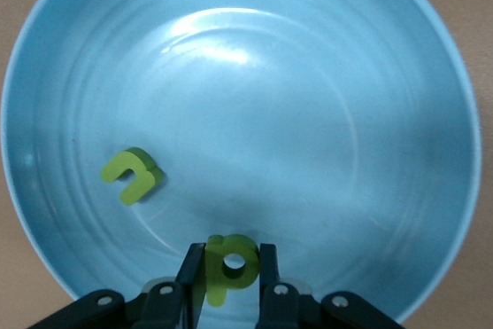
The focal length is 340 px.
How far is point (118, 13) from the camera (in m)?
0.147
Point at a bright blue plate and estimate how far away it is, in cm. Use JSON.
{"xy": [321, 107], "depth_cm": 15.4}
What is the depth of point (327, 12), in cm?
14.0
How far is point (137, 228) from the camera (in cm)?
17.7
